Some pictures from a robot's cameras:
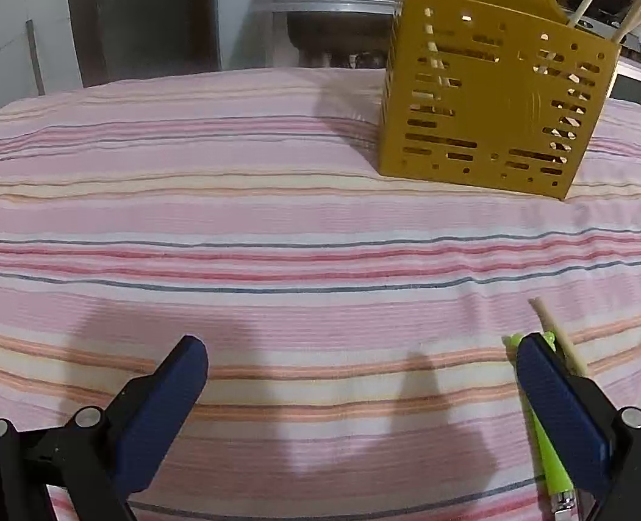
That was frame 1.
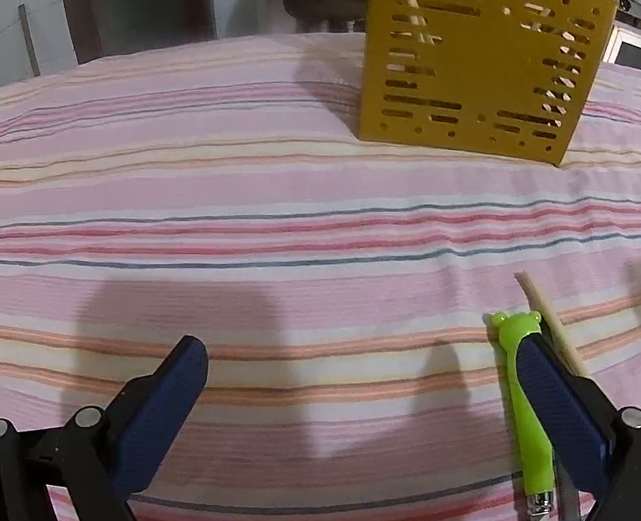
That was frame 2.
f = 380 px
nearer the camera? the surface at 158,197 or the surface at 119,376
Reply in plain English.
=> For the surface at 158,197 versus the surface at 119,376, closer to the camera is the surface at 119,376.
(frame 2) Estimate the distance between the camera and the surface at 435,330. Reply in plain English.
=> From the lens, the surface at 435,330 is about 0.154 m away.
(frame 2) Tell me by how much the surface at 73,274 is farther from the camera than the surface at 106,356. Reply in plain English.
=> Relative to the camera, the surface at 73,274 is deeper than the surface at 106,356 by 0.025 m.
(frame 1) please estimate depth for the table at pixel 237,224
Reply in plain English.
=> The camera is separated from the table at pixel 237,224 by 0.217 m.
